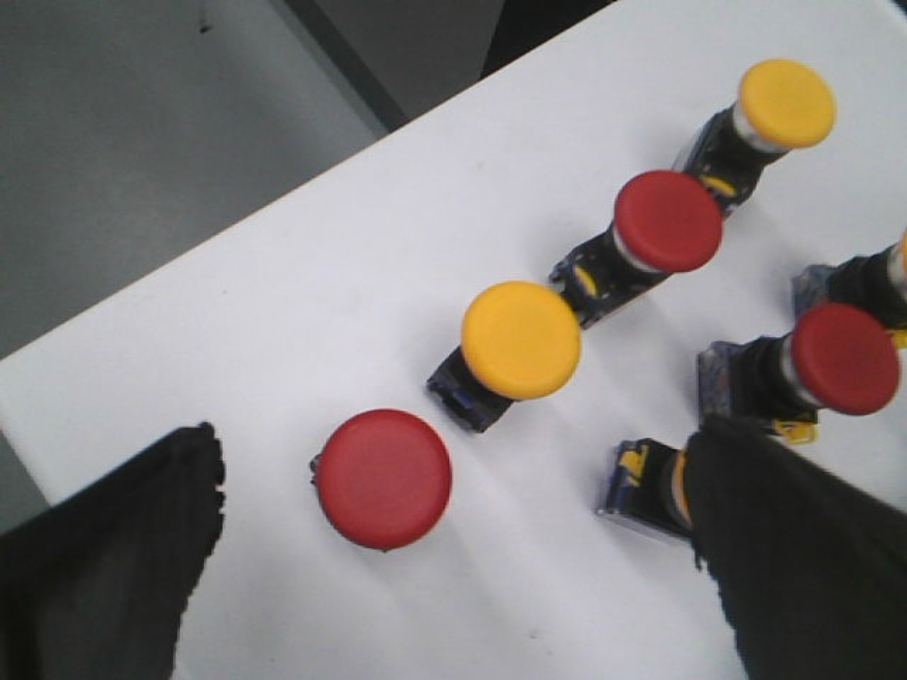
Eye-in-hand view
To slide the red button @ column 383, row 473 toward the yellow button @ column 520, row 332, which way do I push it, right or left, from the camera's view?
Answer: right
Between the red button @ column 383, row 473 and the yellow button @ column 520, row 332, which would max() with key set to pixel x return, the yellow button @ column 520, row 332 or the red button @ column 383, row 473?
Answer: the yellow button
